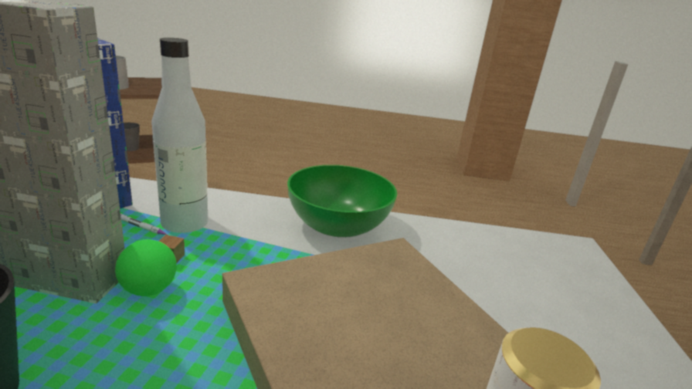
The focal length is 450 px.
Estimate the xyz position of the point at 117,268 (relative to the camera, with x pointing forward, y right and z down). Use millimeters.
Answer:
(432, -220, 72)

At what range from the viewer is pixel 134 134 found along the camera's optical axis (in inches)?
71.00

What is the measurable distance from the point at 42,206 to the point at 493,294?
472 mm

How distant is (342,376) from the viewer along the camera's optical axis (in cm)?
34.5

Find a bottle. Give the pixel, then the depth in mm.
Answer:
(179,144), 520 mm

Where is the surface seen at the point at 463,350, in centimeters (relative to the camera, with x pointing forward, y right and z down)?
(38.3, 10.0, 13.4)

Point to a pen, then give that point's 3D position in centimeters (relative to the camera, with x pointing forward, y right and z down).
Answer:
(142, 224), at (56.5, -25.6, 3.8)

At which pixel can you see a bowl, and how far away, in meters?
[340, 196], 0.671 meters

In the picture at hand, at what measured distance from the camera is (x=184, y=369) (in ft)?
1.25

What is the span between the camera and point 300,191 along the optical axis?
640 millimetres

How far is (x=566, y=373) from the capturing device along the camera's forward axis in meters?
0.24

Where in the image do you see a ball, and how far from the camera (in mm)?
(146, 268), 428 mm

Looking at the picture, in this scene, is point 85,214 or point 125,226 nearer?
point 85,214

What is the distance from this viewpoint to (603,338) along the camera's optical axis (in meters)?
0.47

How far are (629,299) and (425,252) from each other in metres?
0.25

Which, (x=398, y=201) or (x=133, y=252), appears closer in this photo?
(x=133, y=252)

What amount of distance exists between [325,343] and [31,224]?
0.29m

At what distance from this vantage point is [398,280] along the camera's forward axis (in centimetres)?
46.4

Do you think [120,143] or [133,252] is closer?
[133,252]

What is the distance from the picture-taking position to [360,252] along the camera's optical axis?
0.50 meters

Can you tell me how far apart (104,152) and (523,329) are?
37.9cm
